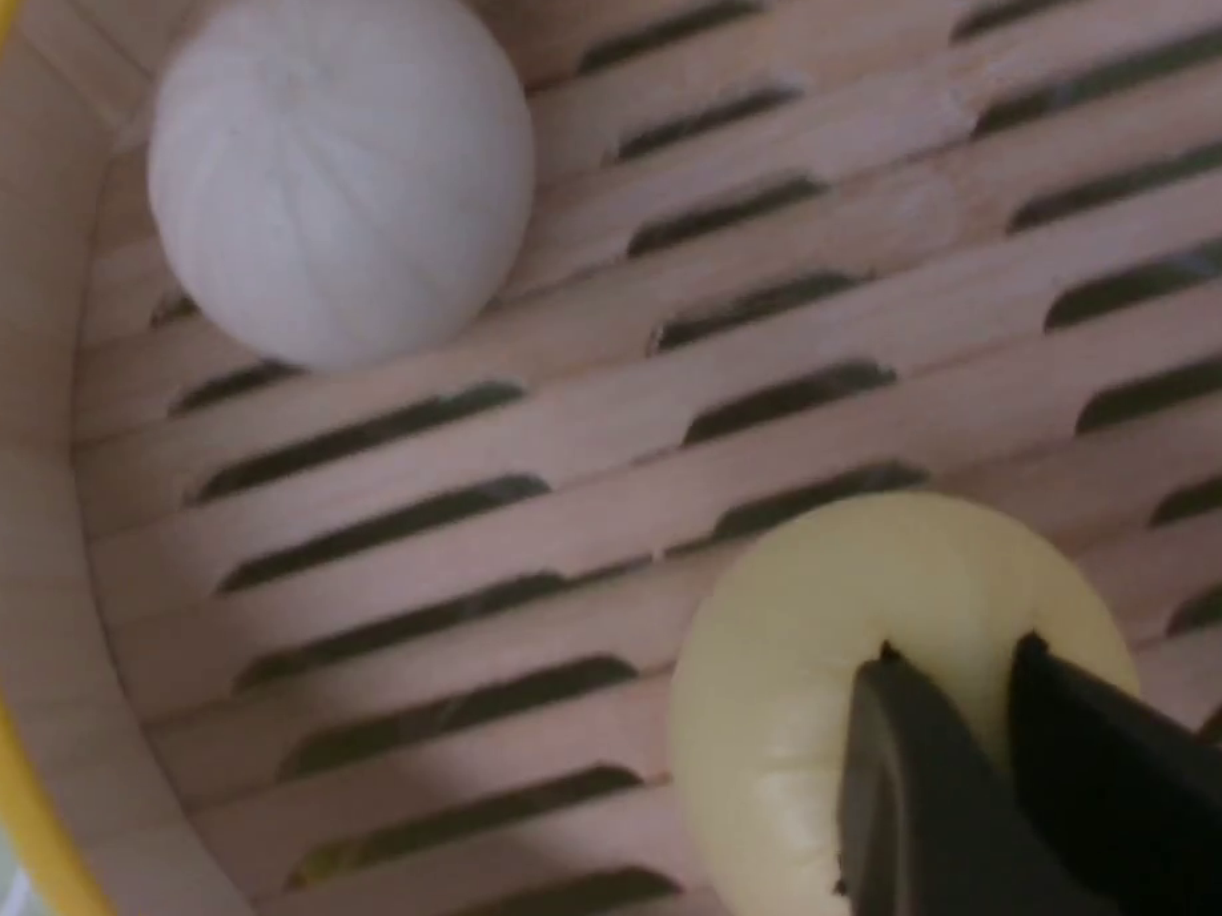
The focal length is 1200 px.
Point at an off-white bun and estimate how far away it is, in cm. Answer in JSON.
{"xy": [338, 163], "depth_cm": 15.0}
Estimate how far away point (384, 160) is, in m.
0.151
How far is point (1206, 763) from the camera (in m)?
0.088
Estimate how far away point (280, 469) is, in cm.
18.3
